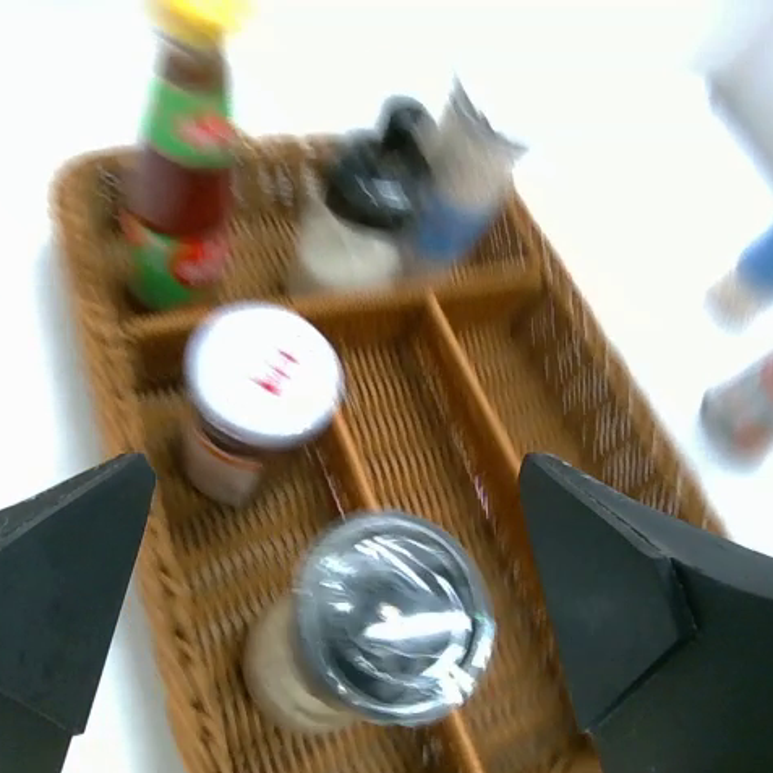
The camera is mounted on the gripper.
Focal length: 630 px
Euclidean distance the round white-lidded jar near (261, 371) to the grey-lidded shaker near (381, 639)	122 mm.
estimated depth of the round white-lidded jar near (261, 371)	261 mm.
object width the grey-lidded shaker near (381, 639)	60 mm.
